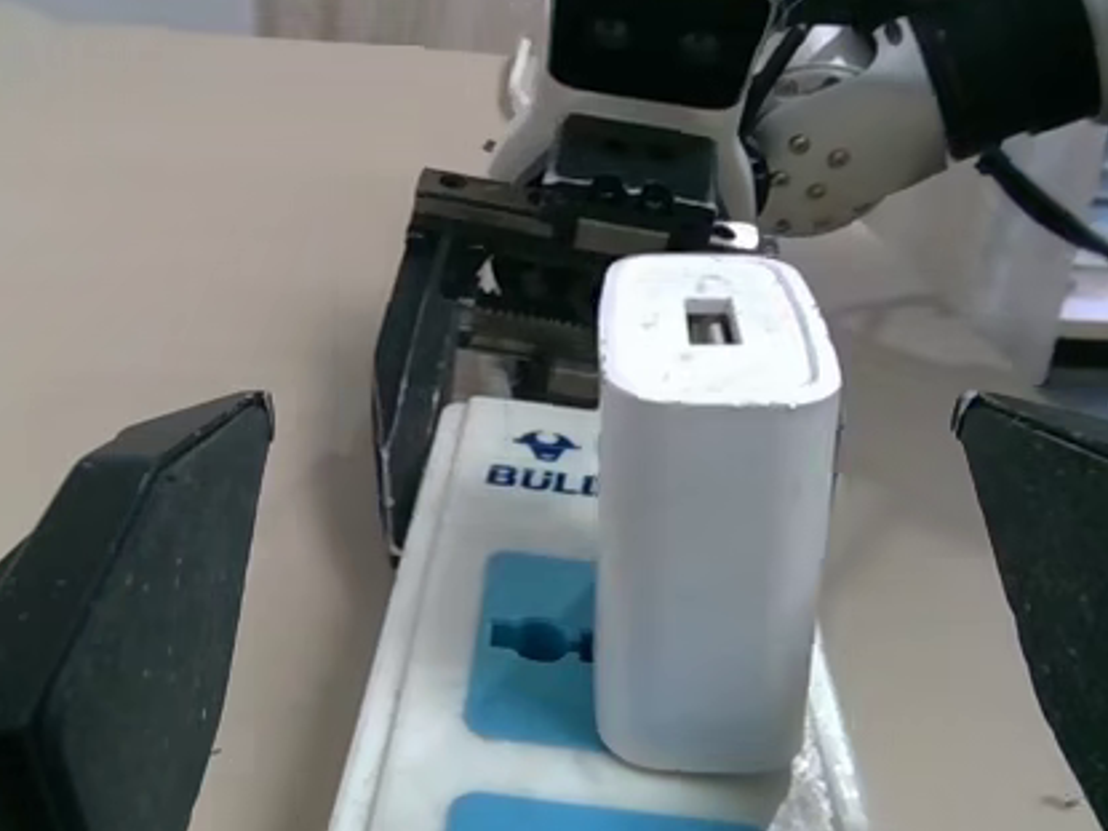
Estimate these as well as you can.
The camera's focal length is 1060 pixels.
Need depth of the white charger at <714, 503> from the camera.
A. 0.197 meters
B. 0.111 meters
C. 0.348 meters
B
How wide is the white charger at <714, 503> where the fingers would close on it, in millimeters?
25 millimeters.
